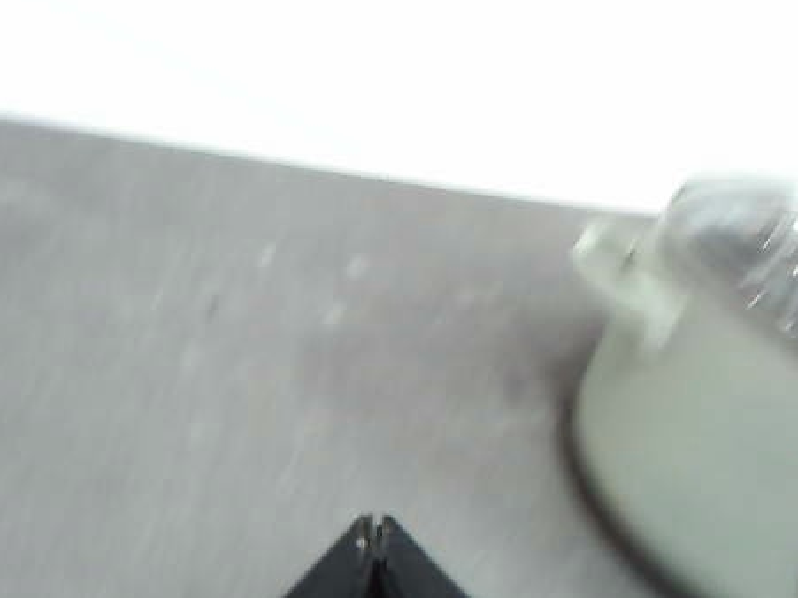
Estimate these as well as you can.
<question>By how much should the gripper move forward to bring its tips level with the pot at pixel <752, 407>? Don't use digits.</question>
<answer>Seventeen centimetres</answer>
<question>Would a move to the left bring the gripper in line with the pot at pixel <752, 407>?</question>
<answer>Nope</answer>
